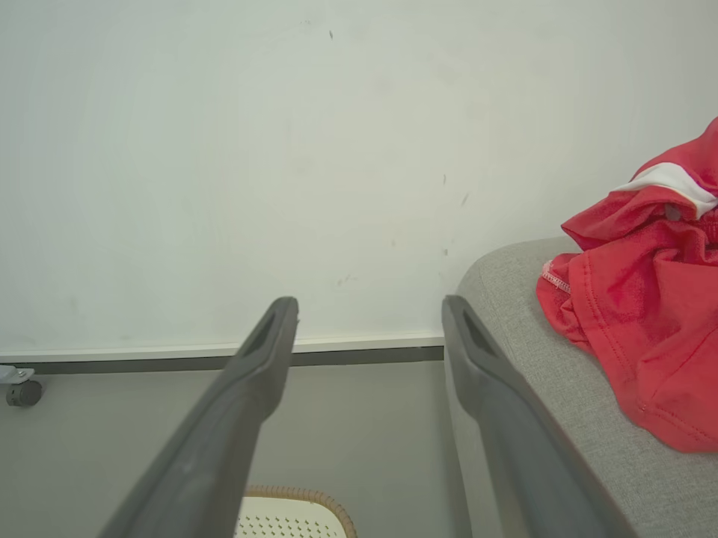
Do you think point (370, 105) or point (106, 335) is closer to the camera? Point (370, 105) and point (106, 335) differ in depth, and the closer of them is point (370, 105).
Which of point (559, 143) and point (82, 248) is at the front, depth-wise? From the camera's viewpoint, the closer of point (559, 143) and point (82, 248) is point (559, 143).
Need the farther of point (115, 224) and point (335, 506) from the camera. When point (115, 224) and point (335, 506) are compared by camera distance, the farther is point (115, 224).
